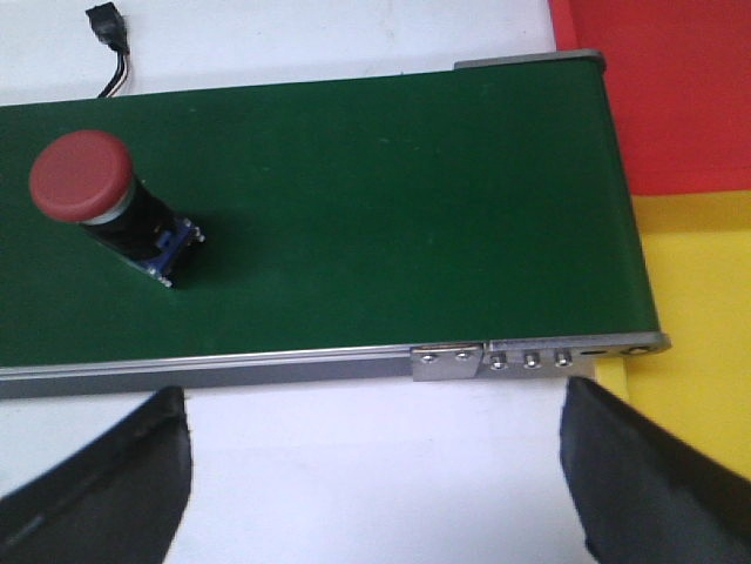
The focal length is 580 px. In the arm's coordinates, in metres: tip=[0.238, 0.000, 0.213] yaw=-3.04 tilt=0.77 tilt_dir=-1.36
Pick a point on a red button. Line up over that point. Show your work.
Red button: pixel (82, 175)
Where the gripper would land: (426, 484)
Error right in the picture ≈ -0.108 m
Error up in the picture ≈ 0.095 m
Picture right, in the arm's axes = (cos(yaw), sin(yaw)) = (cos(-3.04), sin(-3.04)) = (-0.995, -0.101)
Picture up, in the arm's axes = (-sin(yaw), cos(yaw)) = (0.101, -0.995)
Move = error right * picture right + error up * picture up = -0.108 * (-0.995, -0.101) + 0.095 * (0.101, -0.995) = (0.117, -0.084) m
Goal = tip + move = (0.238, 0.000) + (0.117, -0.084) = (0.355, -0.084) m
Length of the move = sqrt(0.117^2 + (-0.084)^2) = 0.144 m
Lined up already (within 0.02 m)? 0.144 >= 0.02, so no
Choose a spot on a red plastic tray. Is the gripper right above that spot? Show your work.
Red plastic tray: pixel (676, 53)
Where the gripper would land: (426, 484)
Error right in the picture ≈ 0.176 m
Error up in the picture ≈ 0.260 m
Picture right, in the arm's axes = (cos(yaw), sin(yaw)) = (cos(-3.04), sin(-3.04)) = (-0.995, -0.101)
Picture up, in the arm's axes = (-sin(yaw), cos(yaw)) = (0.101, -0.995)
Move = error right * picture right + error up * picture up = 0.176 * (-0.995, -0.101) + 0.260 * (0.101, -0.995) = (-0.149, -0.276) m
Goal = tip + move = (0.238, 0.000) + (-0.149, -0.276) = (0.089, -0.276) m
Length of the move = sqrt((-0.149)^2 + (-0.276)^2) = 0.314 m
Lined up (within 0.02 m)? 0.314 >= 0.02, so no
